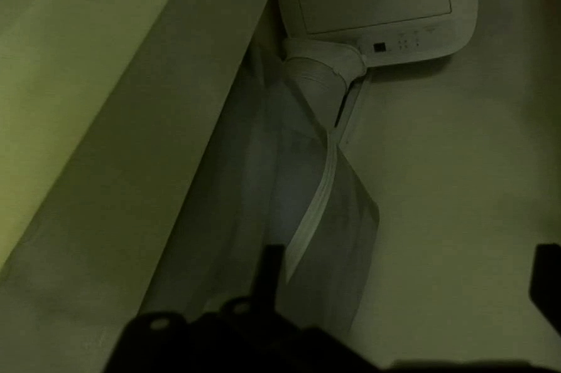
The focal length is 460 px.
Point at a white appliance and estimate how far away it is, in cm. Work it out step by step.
Position in the image: (404, 15)
Edge pixels: (283, 20), (475, 20)
Apparent size = 475 − 283 = 192 px
True size ≈ 38.9 cm
Depth = focal length × true size ÷ apparent size = 460 × 38.9 ÷ 192 = 93.2 cm
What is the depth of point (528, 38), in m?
1.060
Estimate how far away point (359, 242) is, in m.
0.758
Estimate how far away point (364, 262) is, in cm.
78.9
